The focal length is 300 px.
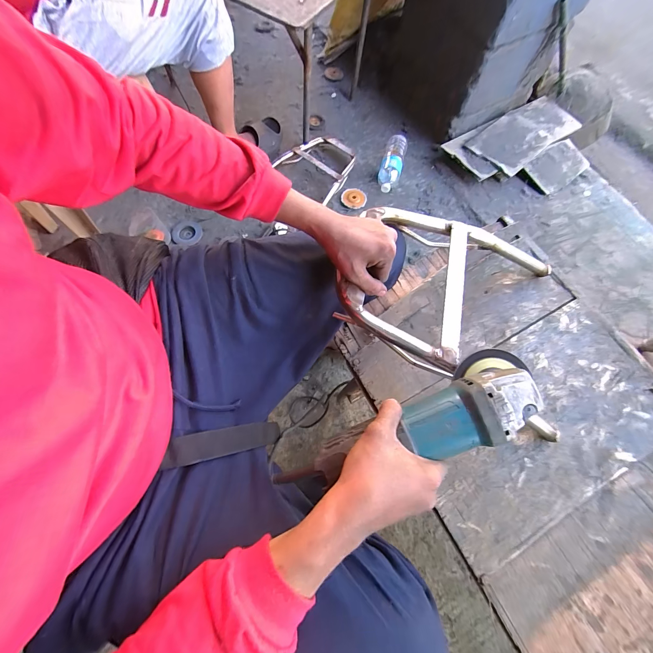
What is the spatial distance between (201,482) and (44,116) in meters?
0.34

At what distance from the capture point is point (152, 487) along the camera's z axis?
311mm

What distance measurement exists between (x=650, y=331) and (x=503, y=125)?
0.86 m

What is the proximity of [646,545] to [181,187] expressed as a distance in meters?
0.74

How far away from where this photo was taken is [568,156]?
1.11 meters

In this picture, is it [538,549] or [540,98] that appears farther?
[540,98]

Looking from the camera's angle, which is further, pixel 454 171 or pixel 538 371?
pixel 454 171

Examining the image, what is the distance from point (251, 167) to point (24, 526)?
338 mm

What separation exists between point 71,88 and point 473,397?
416mm

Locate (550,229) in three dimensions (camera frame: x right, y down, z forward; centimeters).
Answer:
(77.8, -33.8, 103.8)

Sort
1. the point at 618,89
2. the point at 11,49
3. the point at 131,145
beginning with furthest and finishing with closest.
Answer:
the point at 618,89, the point at 131,145, the point at 11,49

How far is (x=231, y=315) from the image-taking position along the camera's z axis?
1.271ft

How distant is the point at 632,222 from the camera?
1.06 metres

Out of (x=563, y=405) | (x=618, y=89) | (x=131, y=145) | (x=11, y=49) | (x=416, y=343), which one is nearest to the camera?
(x=11, y=49)

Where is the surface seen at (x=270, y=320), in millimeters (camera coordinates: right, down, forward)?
(-76, -8, 409)

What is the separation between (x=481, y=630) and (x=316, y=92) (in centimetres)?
186.2

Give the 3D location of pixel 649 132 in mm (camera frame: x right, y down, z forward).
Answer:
(1474, -886, 1364)

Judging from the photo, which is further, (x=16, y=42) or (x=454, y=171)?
(x=454, y=171)

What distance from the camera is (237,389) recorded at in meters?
0.38

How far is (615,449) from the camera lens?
17.49 inches

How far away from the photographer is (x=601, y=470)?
0.43 m

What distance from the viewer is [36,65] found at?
193mm

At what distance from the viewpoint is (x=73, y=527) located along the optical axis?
0.641 feet
